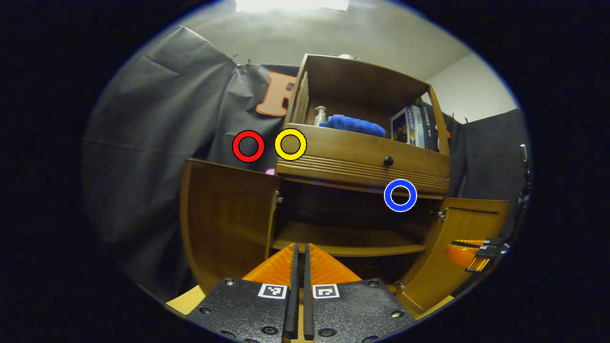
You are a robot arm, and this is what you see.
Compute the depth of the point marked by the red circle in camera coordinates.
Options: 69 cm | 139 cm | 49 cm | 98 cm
69 cm
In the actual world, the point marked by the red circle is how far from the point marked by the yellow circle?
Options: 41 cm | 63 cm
41 cm
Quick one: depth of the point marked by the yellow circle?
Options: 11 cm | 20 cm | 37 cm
37 cm
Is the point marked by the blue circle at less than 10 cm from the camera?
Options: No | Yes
No
